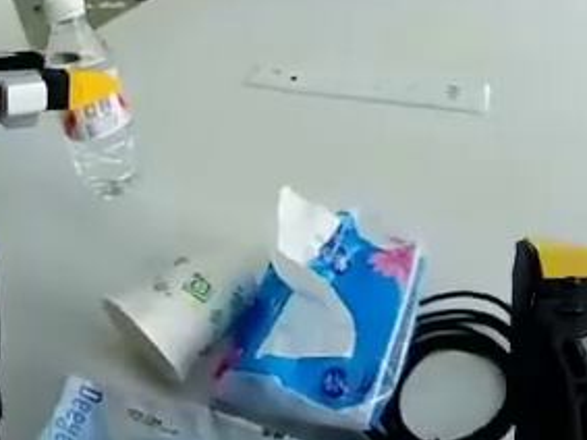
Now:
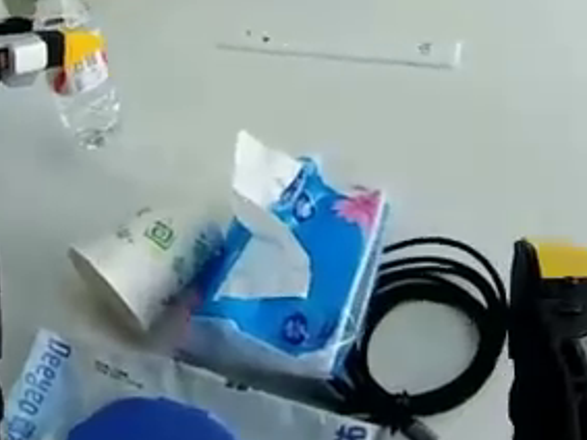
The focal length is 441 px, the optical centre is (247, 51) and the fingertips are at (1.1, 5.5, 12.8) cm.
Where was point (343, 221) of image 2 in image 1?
[380, 275]
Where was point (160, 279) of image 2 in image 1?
[197, 331]
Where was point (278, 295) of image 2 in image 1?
[324, 355]
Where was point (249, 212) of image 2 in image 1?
[291, 270]
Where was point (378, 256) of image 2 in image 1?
[414, 309]
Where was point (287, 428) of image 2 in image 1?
out of view
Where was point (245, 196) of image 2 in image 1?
[287, 255]
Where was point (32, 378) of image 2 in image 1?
[62, 423]
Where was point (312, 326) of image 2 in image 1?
[351, 380]
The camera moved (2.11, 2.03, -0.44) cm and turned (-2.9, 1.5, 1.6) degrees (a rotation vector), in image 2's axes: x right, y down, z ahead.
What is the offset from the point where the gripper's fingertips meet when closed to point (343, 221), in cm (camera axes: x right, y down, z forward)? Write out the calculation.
In image 1: (380, 275)
Lens distortion: too large to triangulate
Estimated depth ≈ 25.3 cm
Right of the camera ≈ 5.9 cm
Down from the camera ≈ 10.5 cm
Offset = (right, down, depth) - fingertips = (5.9, 10.5, 25.3) - (1.1, 5.5, 12.8) = (4.8, 5.0, 12.5) cm
Between the fingers? no
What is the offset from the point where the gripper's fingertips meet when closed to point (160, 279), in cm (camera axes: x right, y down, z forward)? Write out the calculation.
In image 1: (197, 331)
Lens distortion: too large to triangulate
Estimated depth ≈ 23.1 cm
Right of the camera ≈ -5.1 cm
Down from the camera ≈ 13.4 cm
Offset = (right, down, depth) - fingertips = (-5.1, 13.4, 23.1) - (1.1, 5.5, 12.8) = (-6.2, 7.9, 10.3) cm
Between the fingers? no
